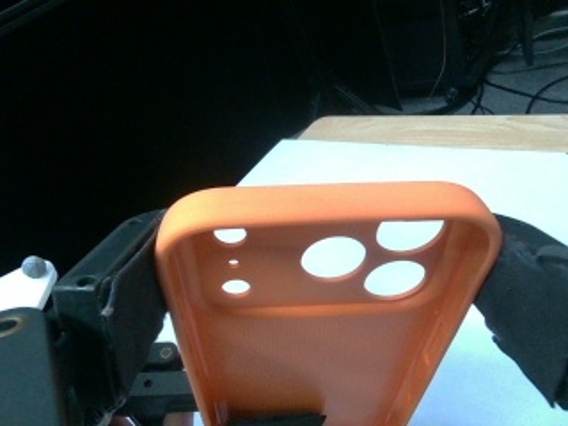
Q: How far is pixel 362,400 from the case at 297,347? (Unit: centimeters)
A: 5.3 cm
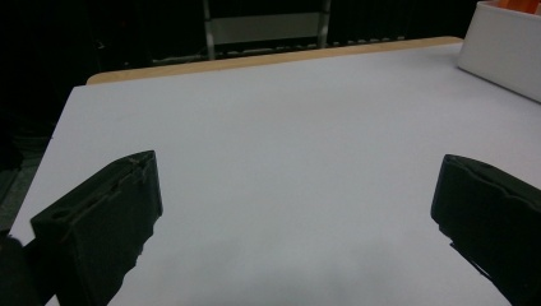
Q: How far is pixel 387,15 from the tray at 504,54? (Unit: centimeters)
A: 232.8 cm
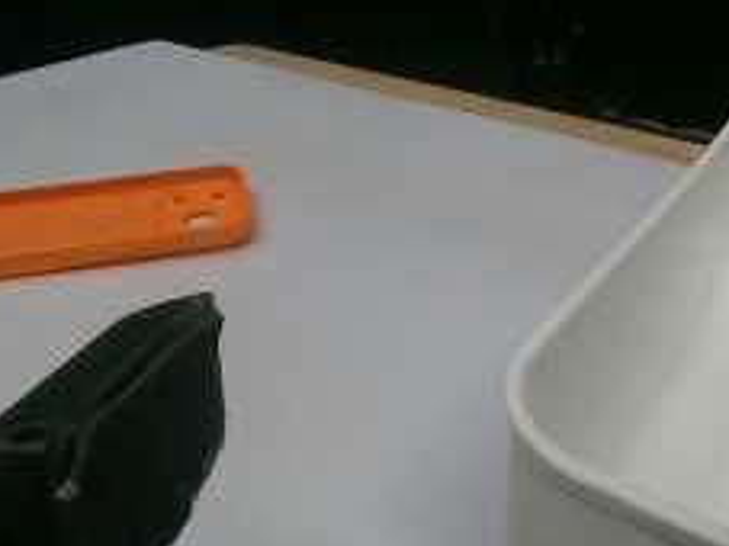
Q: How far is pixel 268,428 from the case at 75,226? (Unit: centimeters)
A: 18.6 cm
